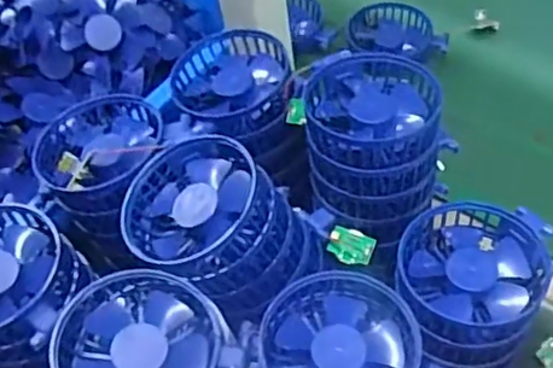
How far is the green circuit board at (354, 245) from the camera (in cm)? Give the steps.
Endpoints: (328, 238), (373, 254)
True size ~ 3.4 cm
Size in the image = sqrt((373 - 328)**2 + (254 - 238)**2) = 48 px
Focal length ~ 680 px
Depth = focal length * true size / size in the image = 680 * 3.4 / 48 = 48.2 cm
